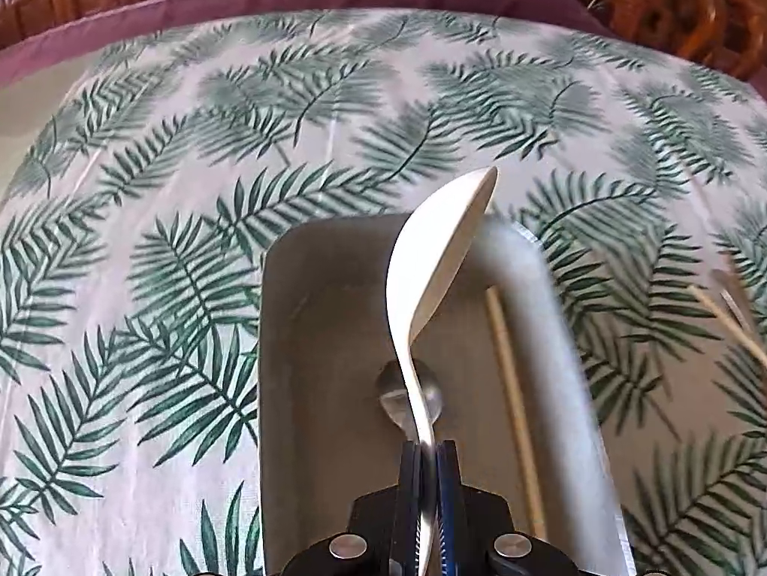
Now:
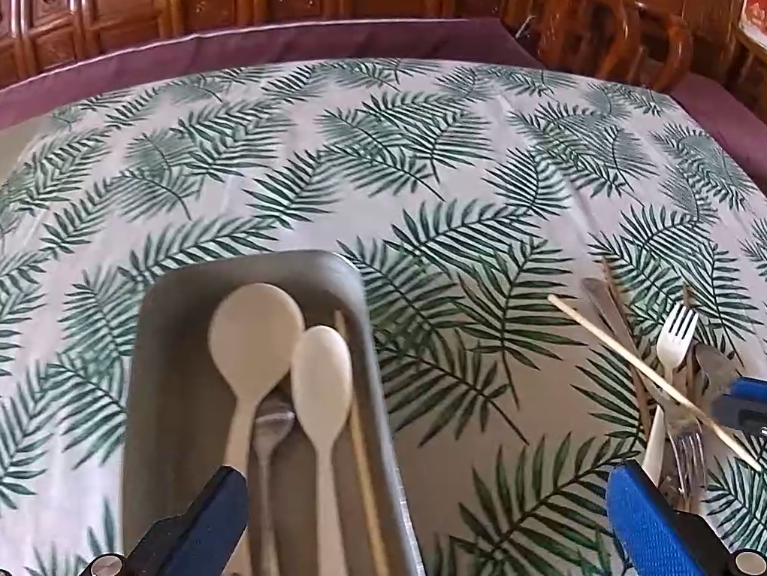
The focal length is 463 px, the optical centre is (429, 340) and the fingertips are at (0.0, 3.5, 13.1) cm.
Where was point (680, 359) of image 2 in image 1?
out of view
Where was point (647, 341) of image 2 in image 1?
out of view
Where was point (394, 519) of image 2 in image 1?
[573, 516]
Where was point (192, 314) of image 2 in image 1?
[322, 274]
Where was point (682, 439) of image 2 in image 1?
out of view
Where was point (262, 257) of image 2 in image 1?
[391, 215]
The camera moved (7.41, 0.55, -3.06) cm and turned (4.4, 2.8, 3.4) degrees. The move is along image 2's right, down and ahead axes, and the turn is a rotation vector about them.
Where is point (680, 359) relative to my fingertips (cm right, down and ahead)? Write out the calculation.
In image 1: out of view, so can't triangulate
Estimated depth ≈ 30.3 cm
Right of the camera ≈ 18.4 cm
Down from the camera ≈ 1.3 cm
From the fingertips = (right, down, depth) - fingertips = (18.4, 1.3, 30.3) - (0.0, 3.5, 13.1) = (18.4, -2.2, 17.2) cm
Is that point where the fingertips would close? no
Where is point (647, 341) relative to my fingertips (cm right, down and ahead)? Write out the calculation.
In image 1: out of view, so can't triangulate
Estimated depth ≈ 31.1 cm
Right of the camera ≈ 15.9 cm
Down from the camera ≈ 0.0 cm
From the fingertips = (right, down, depth) - fingertips = (15.9, 0.0, 31.1) - (0.0, 3.5, 13.1) = (15.9, -3.5, 18.0) cm
Is that point where the fingertips would close? no
